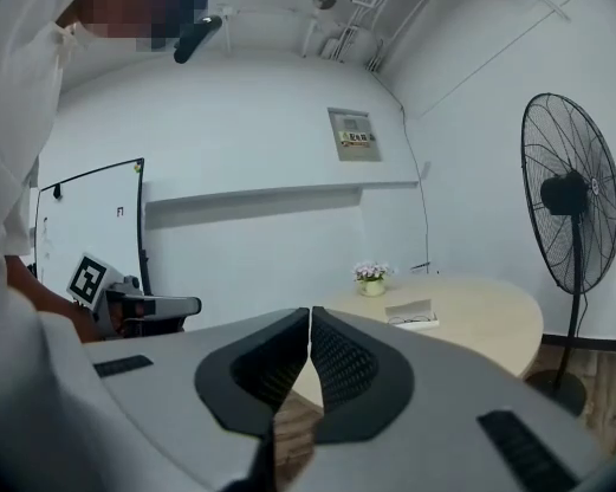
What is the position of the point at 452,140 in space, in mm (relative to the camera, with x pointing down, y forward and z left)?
(-881, 1110, -1248)

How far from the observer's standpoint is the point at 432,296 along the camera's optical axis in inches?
26.38

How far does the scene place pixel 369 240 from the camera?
145.9 centimetres

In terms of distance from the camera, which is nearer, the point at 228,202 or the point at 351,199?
the point at 228,202

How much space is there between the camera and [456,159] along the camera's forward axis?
3.722 feet

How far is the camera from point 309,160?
1.239 meters

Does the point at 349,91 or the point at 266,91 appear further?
the point at 349,91

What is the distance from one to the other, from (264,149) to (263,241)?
680 millimetres

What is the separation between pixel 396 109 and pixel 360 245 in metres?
1.590

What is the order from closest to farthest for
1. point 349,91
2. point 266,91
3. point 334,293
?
1. point 334,293
2. point 266,91
3. point 349,91

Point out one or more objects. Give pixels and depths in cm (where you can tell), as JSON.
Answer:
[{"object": "whiteboard", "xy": [91, 218]}, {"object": "pale oval table", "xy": [475, 324]}, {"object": "small flower pot", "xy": [371, 278], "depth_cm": 85.3}, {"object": "standing fan", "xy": [574, 206]}, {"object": "open white glasses case", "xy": [413, 317]}]

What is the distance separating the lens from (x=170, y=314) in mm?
199

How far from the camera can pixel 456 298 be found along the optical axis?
568 mm

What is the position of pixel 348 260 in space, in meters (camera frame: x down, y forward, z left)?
(0.125, 1.455, -0.330)

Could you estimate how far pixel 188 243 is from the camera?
46.50 inches

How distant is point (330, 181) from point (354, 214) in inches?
15.03

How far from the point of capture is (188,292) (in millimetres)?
1171

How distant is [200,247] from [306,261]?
0.797m
